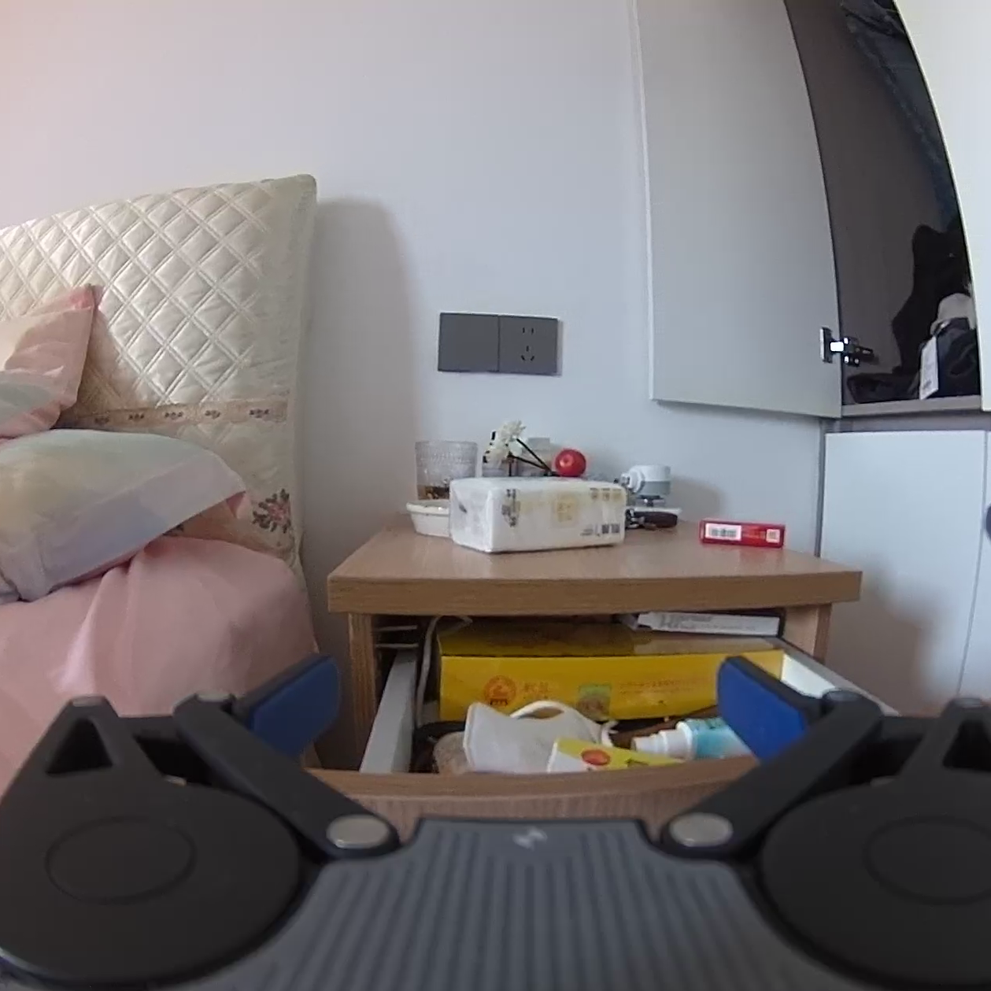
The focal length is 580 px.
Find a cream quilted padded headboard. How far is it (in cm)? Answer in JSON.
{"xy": [146, 314], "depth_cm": 58.0}
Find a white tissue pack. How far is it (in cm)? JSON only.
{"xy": [540, 515], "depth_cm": 47.7}
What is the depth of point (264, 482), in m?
0.647
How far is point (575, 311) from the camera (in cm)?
81.6
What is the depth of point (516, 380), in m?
0.813
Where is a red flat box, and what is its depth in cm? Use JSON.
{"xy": [741, 531], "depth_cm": 54.2}
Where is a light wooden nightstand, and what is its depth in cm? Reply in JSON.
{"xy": [586, 575], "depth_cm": 39.3}
